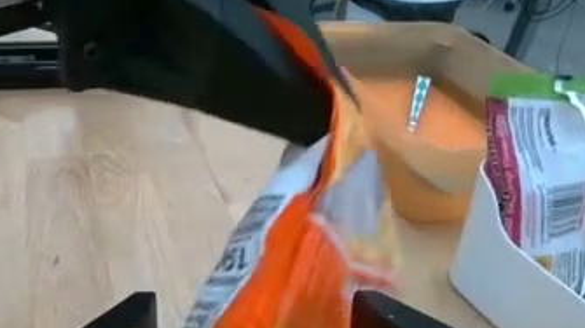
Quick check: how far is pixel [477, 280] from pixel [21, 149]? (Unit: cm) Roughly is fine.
About 34 centimeters.
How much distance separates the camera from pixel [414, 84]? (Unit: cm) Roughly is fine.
It's about 65 centimeters away.
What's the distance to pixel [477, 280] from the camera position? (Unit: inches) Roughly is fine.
I'd estimate 14 inches.
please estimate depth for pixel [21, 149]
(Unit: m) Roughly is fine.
The camera is 0.42 meters from pixel [21, 149].
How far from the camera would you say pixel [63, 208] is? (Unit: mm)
373 millimeters, roughly.
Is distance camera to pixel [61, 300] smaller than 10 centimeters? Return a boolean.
False
